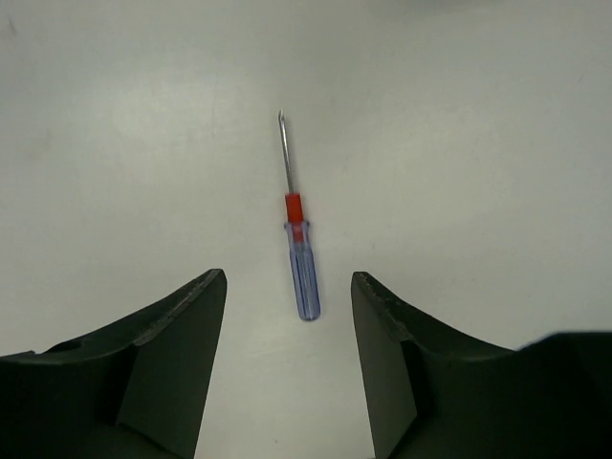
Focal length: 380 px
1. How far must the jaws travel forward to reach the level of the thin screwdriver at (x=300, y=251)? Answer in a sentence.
The approach depth from the fingertips to the thin screwdriver is about 9.1 cm.
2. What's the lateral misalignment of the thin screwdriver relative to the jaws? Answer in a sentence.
Laterally, the thin screwdriver lies away from the gripper tips by 0.4 cm to the right.
